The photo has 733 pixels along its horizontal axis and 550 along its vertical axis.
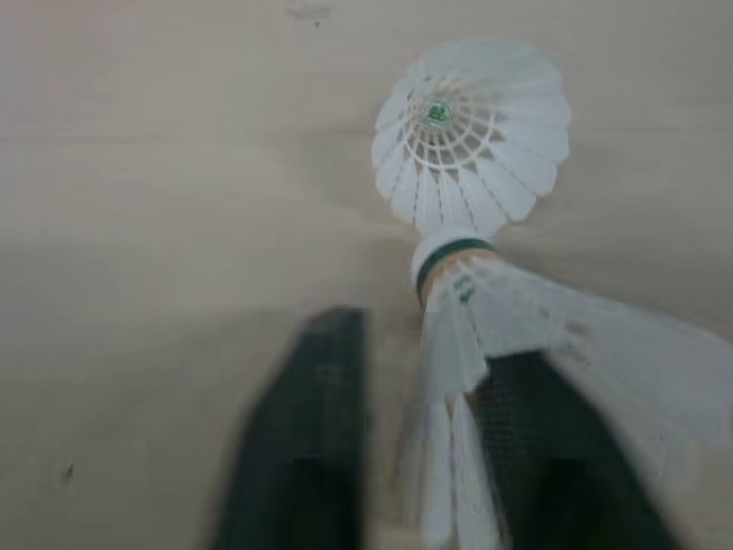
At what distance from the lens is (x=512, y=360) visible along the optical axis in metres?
0.070

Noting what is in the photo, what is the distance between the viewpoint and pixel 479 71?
0.165 metres

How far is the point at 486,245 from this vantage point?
12.8cm

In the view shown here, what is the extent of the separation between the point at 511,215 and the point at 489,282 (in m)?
0.057

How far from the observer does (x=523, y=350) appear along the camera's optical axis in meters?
0.072

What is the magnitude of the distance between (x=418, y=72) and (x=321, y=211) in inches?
2.27

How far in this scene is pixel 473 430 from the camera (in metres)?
0.073

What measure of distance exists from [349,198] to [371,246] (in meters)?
0.023

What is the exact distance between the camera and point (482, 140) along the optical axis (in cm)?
15.7

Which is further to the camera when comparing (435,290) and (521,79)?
(521,79)

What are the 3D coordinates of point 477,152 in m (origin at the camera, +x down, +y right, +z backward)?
(-0.045, 0.038, -0.157)

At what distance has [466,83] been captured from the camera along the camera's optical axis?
6.49 inches

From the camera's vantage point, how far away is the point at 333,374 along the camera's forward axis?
0.067m

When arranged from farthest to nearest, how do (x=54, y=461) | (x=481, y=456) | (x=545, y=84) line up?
(x=545, y=84) → (x=54, y=461) → (x=481, y=456)

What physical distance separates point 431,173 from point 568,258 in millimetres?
58

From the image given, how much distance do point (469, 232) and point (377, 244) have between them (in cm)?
3.4

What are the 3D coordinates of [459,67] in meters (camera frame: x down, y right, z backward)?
(-0.081, 0.035, -0.168)

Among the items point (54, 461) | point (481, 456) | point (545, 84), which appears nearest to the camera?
point (481, 456)

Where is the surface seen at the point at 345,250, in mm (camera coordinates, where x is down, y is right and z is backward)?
(-10, -8, -154)

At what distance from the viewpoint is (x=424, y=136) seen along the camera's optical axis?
6.14 inches

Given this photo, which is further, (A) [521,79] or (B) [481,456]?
(A) [521,79]

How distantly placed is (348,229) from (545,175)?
0.071m
